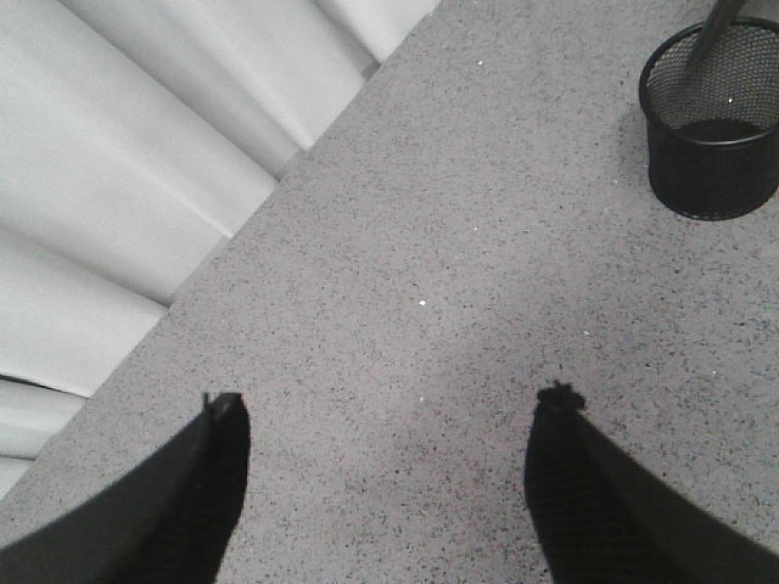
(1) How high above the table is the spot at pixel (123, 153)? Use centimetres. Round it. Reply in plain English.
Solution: Its height is 15 cm.
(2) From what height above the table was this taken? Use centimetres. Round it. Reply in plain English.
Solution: It's 41 cm up.
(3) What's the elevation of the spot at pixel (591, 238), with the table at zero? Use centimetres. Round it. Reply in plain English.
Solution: Its height is 0 cm.
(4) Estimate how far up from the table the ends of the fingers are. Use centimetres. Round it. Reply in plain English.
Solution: I'd estimate 30 cm.
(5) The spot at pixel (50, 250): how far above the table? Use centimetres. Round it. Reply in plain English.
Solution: It's 12 cm up.
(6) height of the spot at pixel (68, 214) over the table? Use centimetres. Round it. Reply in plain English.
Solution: It's 13 cm up.
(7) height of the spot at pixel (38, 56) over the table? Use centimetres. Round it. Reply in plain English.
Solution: It's 23 cm up.
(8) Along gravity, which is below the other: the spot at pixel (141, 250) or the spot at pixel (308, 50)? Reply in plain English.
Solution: It's the spot at pixel (141, 250).
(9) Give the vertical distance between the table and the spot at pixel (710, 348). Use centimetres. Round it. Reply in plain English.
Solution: Its height is 0 cm.
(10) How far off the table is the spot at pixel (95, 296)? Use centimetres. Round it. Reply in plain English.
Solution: Its height is 7 cm.
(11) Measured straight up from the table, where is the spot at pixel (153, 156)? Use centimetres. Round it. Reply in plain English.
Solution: Its height is 13 cm.
